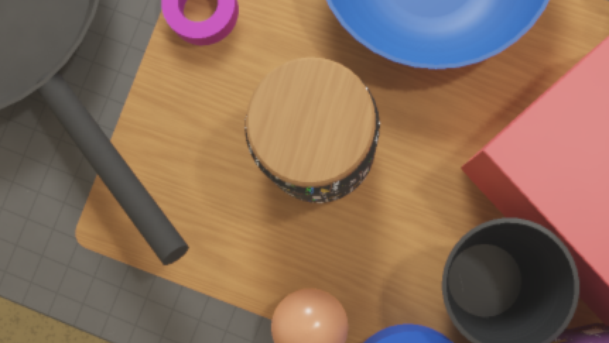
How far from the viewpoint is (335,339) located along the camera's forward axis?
0.468 m

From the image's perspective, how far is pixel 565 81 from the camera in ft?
1.423

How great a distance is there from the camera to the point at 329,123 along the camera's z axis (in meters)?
0.425

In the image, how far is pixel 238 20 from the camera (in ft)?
1.809

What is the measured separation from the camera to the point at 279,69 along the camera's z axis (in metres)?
0.431

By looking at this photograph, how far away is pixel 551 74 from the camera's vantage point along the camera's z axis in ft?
1.732

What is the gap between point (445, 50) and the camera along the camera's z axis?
20.38 inches
